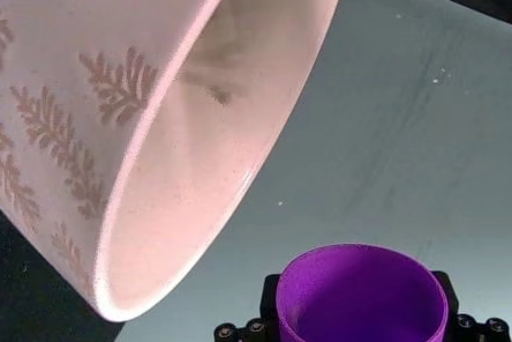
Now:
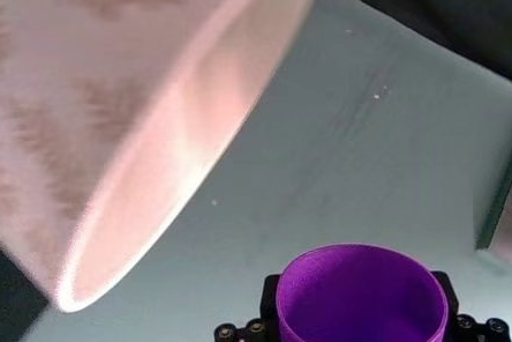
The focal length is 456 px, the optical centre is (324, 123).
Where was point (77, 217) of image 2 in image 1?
[95, 214]
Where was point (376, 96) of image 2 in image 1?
[435, 80]
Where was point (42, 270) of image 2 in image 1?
[77, 279]
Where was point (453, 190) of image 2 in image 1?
out of view
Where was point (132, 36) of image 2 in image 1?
[132, 1]
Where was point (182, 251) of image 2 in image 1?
[253, 253]
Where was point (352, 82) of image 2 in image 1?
[407, 68]
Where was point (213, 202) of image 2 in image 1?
[279, 203]
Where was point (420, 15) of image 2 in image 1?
out of view
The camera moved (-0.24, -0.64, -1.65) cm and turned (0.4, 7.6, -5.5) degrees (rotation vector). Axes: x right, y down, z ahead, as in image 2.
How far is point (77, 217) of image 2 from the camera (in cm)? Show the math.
Match in image 1: (95, 214)
Lens distortion: small
With the camera's turn undone = (95, 214) rotated by (-0.4, -7.6, 5.5) degrees = (4, 198)
Parallax in x = 4 - 77 = -73 px
Pixels from centre = 4 - 324 = -320 px
Depth = (focal length * move right - pixels from centre * move ahead) / parallax = (456 * (-0.24) - (-320) * (-1.65)) / (-73) = (-109.44 - 528) / (-73) = -637.44 / (-73) = 8.7 cm
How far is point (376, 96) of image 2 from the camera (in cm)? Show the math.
Match in image 1: (435, 80)
Lens distortion: small
With the camera's turn undone = (435, 80) rotated by (-0.4, -7.6, 5.5) degrees = (376, 92)
Parallax in y = 92 - 96 = -4 px, too small to triangulate
Estimated depth: about 85.7 cm
